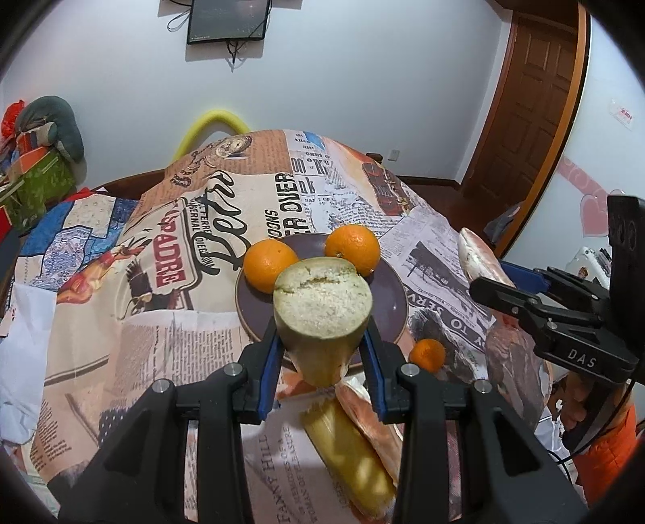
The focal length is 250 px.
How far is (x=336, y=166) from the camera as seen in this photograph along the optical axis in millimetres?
581

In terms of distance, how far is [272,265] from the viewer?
0.25m

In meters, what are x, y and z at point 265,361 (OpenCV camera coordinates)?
(-0.021, 0.037, 0.084)

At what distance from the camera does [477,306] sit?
32.8 centimetres

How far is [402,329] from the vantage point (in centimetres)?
24.6

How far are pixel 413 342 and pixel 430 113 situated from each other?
192.3 cm

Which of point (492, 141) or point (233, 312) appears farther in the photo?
point (492, 141)

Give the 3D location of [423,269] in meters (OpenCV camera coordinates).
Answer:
(0.147, 0.014, 0.344)

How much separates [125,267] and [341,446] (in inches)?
12.38

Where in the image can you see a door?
(536, 121)

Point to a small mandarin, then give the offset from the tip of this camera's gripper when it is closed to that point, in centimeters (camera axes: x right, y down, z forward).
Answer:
(428, 353), offset (10.3, 5.7, 8.4)

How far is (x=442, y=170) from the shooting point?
203.0 cm

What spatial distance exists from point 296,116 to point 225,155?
100.1 cm

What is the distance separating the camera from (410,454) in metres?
0.04

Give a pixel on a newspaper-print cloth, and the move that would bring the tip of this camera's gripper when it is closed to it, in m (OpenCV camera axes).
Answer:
[169, 323], offset (-0.155, 0.029, 0.080)

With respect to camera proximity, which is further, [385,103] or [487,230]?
[487,230]

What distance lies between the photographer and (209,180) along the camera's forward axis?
42.5 centimetres

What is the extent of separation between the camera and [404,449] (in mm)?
49

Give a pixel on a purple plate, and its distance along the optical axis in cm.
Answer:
[387, 306], 28.1 cm

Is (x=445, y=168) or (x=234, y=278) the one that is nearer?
(x=234, y=278)

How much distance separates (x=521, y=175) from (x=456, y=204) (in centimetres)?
68.1
